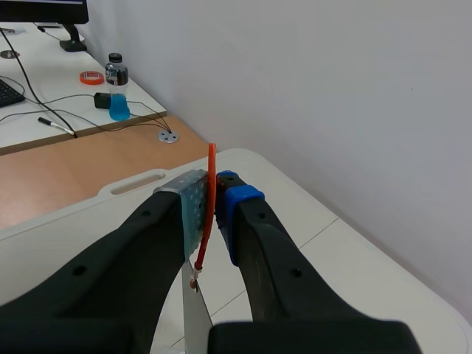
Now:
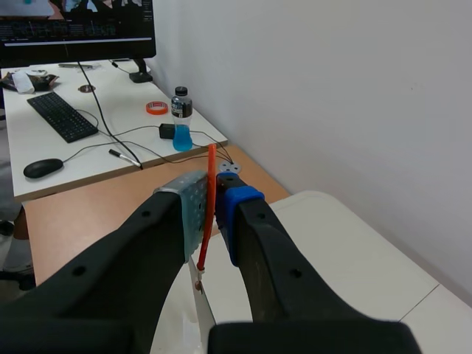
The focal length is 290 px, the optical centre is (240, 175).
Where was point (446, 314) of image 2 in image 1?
[342, 240]
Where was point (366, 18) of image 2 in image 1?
out of view
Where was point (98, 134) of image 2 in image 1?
[25, 102]
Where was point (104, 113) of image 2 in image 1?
[31, 80]
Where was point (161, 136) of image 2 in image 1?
[96, 106]
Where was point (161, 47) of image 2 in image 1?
[95, 13]
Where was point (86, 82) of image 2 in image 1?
[8, 48]
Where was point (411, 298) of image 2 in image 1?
[315, 230]
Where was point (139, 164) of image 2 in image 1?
[73, 132]
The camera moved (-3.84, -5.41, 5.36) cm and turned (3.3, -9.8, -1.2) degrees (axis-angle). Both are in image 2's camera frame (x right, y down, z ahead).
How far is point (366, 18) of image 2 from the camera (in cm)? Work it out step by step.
Same point in image 1: out of view, so can't triangulate
Estimated depth ≈ 56.0 cm
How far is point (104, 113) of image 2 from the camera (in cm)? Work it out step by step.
Same point in image 1: (31, 80)
Lens distortion: small
Without the rotation = (31, 80) rotated by (-3.3, 9.8, 1.2) degrees = (103, 103)
Shift in y = 103 - 113 = -10 px
Pixels from centre = 103 - 175 = -72 px
Depth = (focal length · move down - pixels from centre · move ahead) / shift = (290 · (-5.41) - (-72) · 5.36) / (-10) = (-1568.9 - (-385.92)) / (-10) = -1182.98 / (-10) = 118.3 cm
